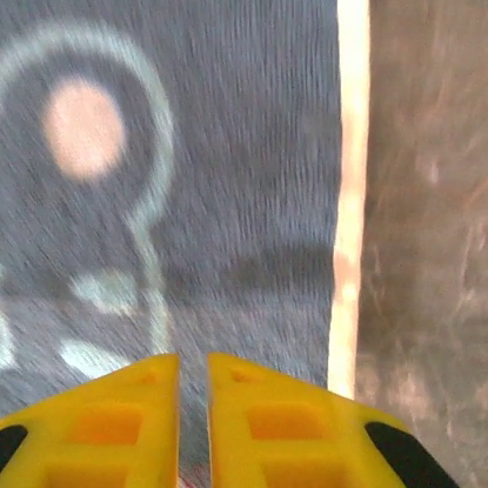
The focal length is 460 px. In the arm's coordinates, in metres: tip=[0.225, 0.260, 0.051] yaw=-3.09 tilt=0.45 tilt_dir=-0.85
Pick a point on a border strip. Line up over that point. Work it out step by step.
Border strip: pixel (352, 159)
Spot straight below the gripper: (230, 315)
Offset right in the image ≈ 0.030 m
Offset up in the image ≈ 0.043 m
Image right, in the arm's axes = (cos(yaw), sin(yaw)) = (cos(-3.09), sin(-3.09)) = (-0.999, -0.052)
Image up, in the arm's axes = (-sin(yaw), cos(yaw)) = (0.052, -0.999)
Move = offset right × image right + offset up × image up = 0.030 × (-0.999, -0.052) + 0.043 × (0.052, -0.999) = (-0.028, -0.045) m
Goal = tip + move = (0.225, 0.260) + (-0.028, -0.045) = (0.197, 0.215) m
Distance to move = √((-0.028)² + (-0.045)²) = 0.053 m
Lined up already (within 0.02 m)? 0.053 ≥ 0.02, so no
